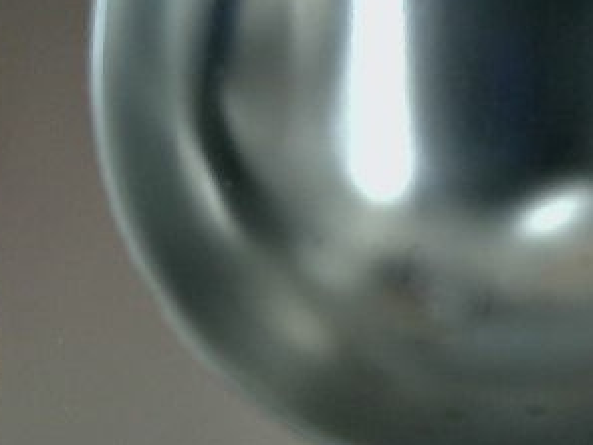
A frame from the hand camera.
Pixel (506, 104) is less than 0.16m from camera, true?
Yes.
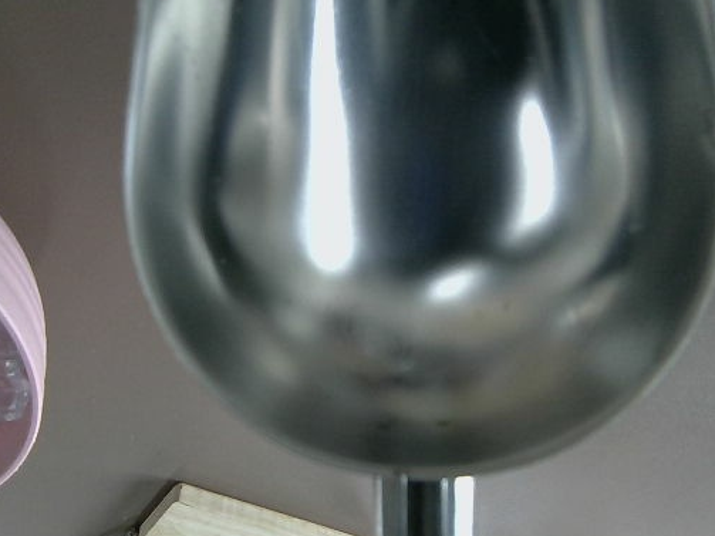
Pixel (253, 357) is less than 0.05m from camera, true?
No.
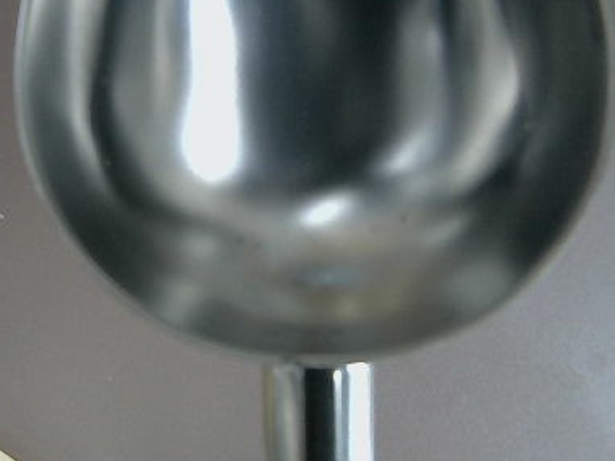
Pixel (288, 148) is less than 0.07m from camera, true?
No.
